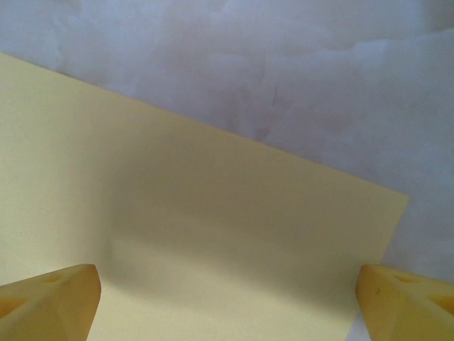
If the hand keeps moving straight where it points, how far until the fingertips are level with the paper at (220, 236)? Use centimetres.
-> 1.1 centimetres.
